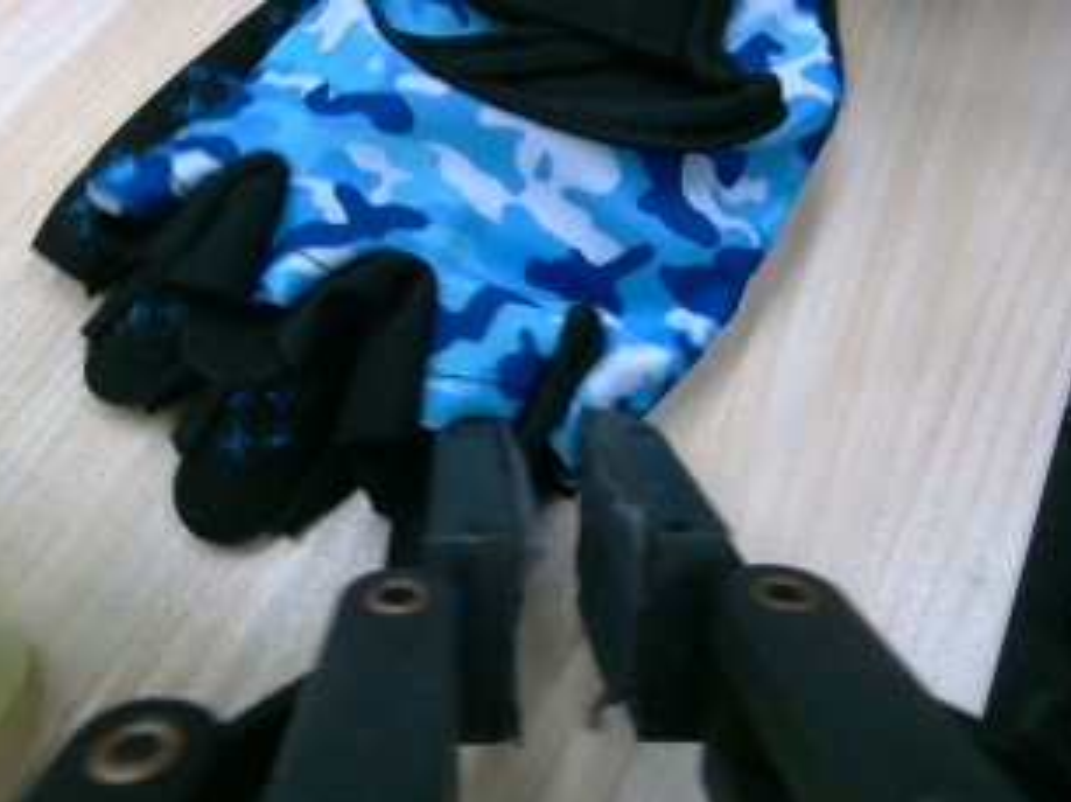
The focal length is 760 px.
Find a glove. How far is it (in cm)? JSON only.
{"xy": [516, 173], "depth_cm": 11.9}
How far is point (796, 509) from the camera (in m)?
0.11
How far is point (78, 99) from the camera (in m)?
0.14
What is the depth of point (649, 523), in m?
0.07
